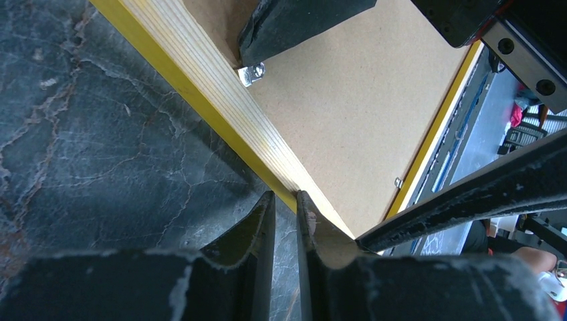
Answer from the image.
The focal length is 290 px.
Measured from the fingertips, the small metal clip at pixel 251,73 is 6 centimetres away.
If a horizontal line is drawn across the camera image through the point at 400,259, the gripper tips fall above it.
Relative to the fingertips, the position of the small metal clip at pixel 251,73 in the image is higher.
